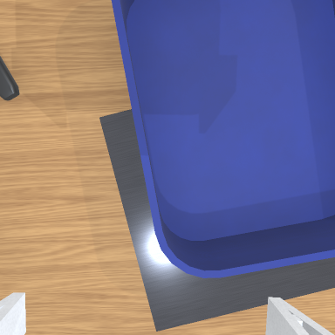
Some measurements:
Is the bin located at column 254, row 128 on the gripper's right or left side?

right

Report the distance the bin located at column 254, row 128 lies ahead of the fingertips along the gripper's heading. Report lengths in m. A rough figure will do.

0.16

